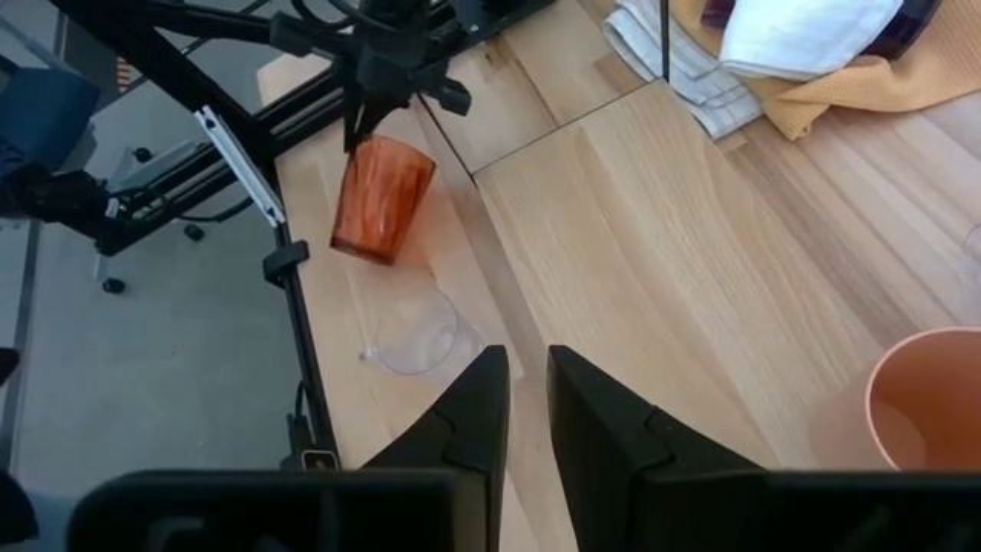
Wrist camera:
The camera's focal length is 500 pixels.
How do I get my jaws over to the orange cup at (900, 422)? Need all three directions. Round it. -> right: 25 cm, down: 14 cm, forward: 17 cm
